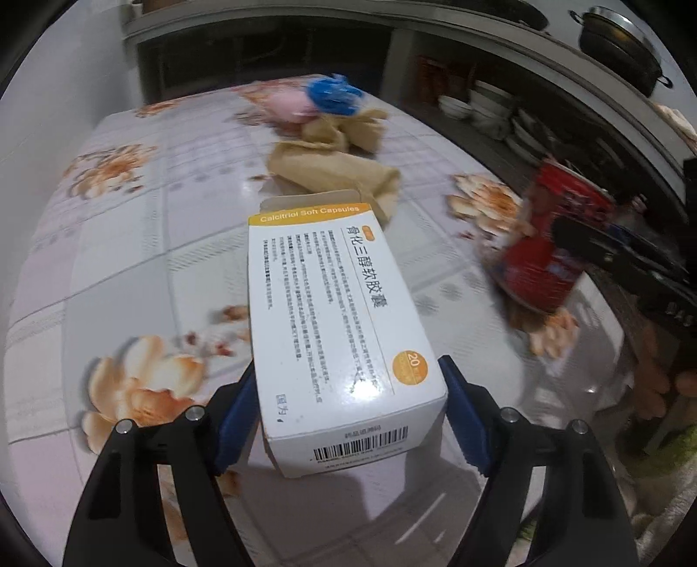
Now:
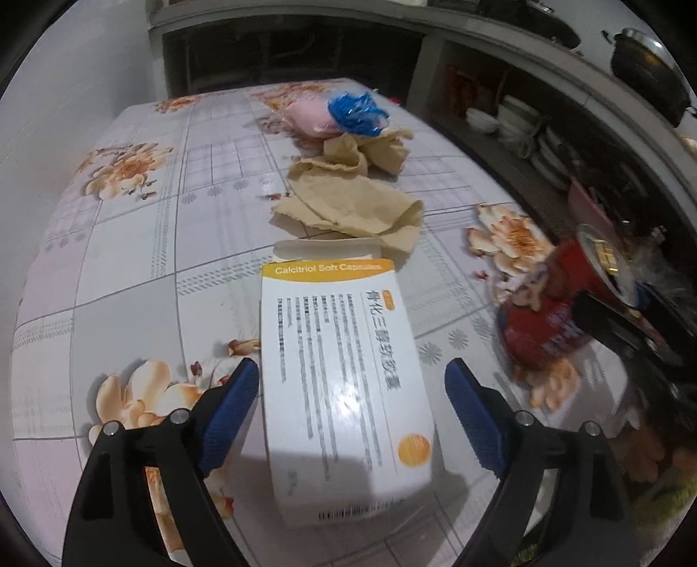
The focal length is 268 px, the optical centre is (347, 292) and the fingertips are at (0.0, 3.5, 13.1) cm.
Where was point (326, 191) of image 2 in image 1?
[307, 167]
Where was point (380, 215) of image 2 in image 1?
[360, 184]
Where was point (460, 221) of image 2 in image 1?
[440, 189]
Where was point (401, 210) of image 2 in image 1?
[380, 178]
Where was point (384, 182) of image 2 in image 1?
[362, 158]
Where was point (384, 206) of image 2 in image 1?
[363, 177]
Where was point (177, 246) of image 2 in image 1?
[167, 229]
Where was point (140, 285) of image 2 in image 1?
[132, 268]
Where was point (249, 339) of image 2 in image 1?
[243, 304]
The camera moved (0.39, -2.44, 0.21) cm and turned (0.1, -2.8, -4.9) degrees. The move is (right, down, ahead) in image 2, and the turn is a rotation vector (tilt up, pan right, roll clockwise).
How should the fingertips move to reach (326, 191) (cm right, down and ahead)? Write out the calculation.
In image 1: (307, 167)
Lens distortion: too large to triangulate
Estimated depth ≈ 20.7 cm
Right of the camera ≈ -1.8 cm
Down from the camera ≈ -8.3 cm
Offset = (right, down, depth) − fingertips = (-1.8, -8.3, 20.7) − (0.0, 3.5, 13.1) = (-1.8, -11.8, 7.6) cm
Between the fingers? no
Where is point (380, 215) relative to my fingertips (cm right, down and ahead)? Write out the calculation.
In image 1: (360, 184)
Lens distortion: too large to triangulate
Estimated depth ≈ 19.4 cm
Right of the camera ≈ 2.4 cm
Down from the camera ≈ -5.8 cm
Offset = (right, down, depth) − fingertips = (2.4, -5.8, 19.4) − (0.0, 3.5, 13.1) = (2.4, -9.3, 6.3) cm
Between the fingers? no
